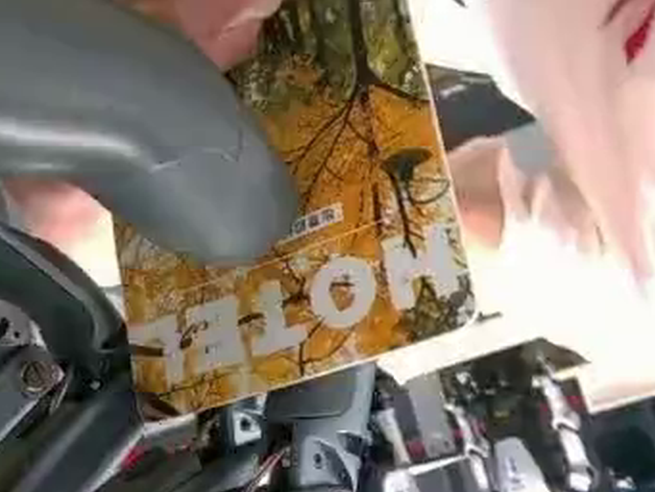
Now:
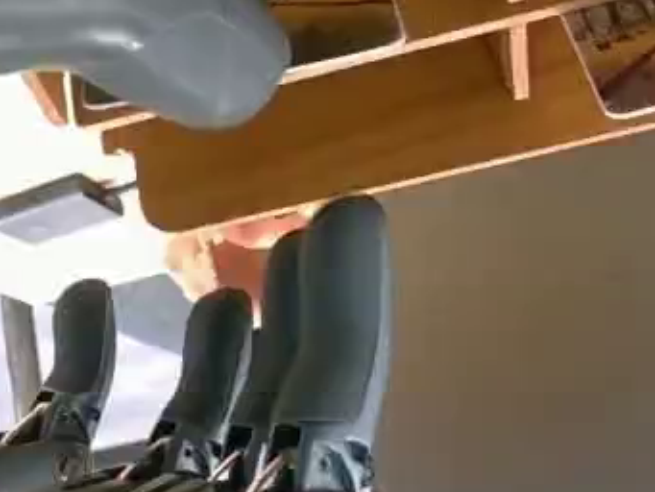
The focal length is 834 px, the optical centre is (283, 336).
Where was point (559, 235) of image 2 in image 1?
out of view
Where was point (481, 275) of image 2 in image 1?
out of view
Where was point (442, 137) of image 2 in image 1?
out of view
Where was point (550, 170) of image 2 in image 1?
out of view
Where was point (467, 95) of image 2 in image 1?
out of view
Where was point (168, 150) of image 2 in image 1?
out of view
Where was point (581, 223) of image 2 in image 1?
out of view
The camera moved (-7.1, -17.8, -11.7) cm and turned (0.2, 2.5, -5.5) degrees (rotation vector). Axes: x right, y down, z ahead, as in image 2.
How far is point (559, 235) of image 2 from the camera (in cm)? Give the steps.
Same point in image 1: out of view, so can't triangulate
Estimated depth ≈ 33.4 cm
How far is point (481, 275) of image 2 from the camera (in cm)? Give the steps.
Same point in image 1: out of view, so can't triangulate
Estimated depth ≈ 33.6 cm
